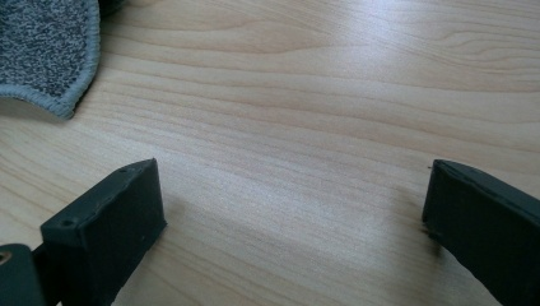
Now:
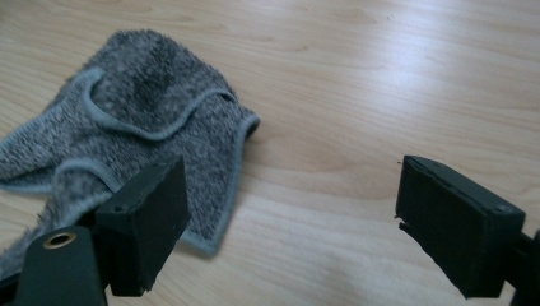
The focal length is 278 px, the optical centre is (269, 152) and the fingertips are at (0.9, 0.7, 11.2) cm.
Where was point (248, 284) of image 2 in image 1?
[109, 145]
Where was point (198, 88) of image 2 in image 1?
out of view
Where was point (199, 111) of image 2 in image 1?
out of view
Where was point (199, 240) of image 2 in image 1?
[41, 96]
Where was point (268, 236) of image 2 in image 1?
[144, 96]
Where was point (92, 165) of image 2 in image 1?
out of view
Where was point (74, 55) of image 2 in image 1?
out of view
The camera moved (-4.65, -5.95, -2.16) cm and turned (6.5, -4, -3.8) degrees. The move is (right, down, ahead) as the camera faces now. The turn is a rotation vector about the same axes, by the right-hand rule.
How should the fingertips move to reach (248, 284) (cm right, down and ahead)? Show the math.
In image 1: (109, 145)
Lens distortion: small
Corrected for the turn = (109, 145) rotated by (-6.5, 4, 3.8) degrees = (133, 167)
Shift in y = 167 - 284 = -117 px
Pixels from centre = 167 - 152 = 15 px
Depth = (focal length · move down - pixels from centre · move ahead) / shift = (278 · (-5.95) - 15 · (-2.16)) / (-117) = (-1654.1 - (-32.4)) / (-117) = -1621.7 / (-117) = 13.9 cm
Right of the camera = (x - centre x) · depth / focal length = (248 - 269) · 13.9 / 278 = -1.1 cm
Down from the camera = (y - centre y) · depth / focal length = (284 - 152) · 13.9 / 278 = 6.6 cm
From the fingertips = (right, down, depth) - fingertips = (-1.1, 6.6, 13.9) - (0.9, 0.7, 11.2) = (-2.0, 5.9, 2.7) cm
Is that point where the fingertips would close? no
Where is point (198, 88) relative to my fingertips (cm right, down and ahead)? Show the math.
In image 1: out of view, so can't triangulate
Estimated depth ≈ 17.3 cm
Right of the camera = (x - centre x) · depth / focal length = (198 - 269) · 17.3 / 278 = -4.4 cm
Down from the camera = (y - centre y) · depth / focal length = (88 - 152) · 17.3 / 278 = -4.0 cm
From the fingertips = (right, down, depth) - fingertips = (-4.4, -4.0, 17.3) - (0.9, 0.7, 11.2) = (-5.3, -4.7, 6.1) cm
Is that point where the fingertips would close? no
